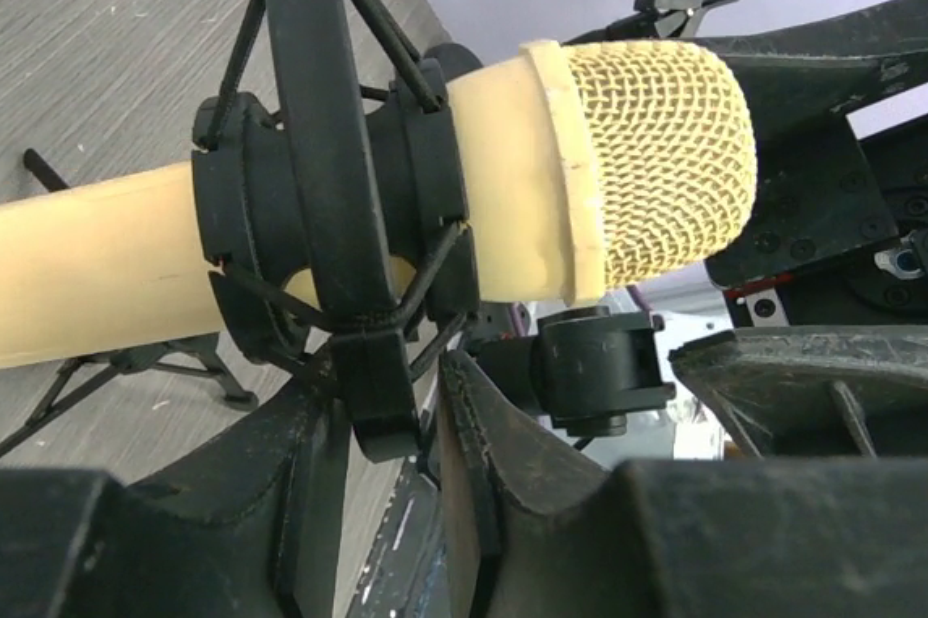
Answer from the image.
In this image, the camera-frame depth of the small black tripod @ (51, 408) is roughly 31 cm.
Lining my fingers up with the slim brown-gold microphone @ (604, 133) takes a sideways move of 3 cm to the right.
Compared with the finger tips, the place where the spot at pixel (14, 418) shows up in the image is lower.
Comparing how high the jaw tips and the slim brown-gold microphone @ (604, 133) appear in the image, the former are lower.
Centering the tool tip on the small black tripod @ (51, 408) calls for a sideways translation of 15 cm to the left.
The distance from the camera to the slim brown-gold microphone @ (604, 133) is 11 cm.
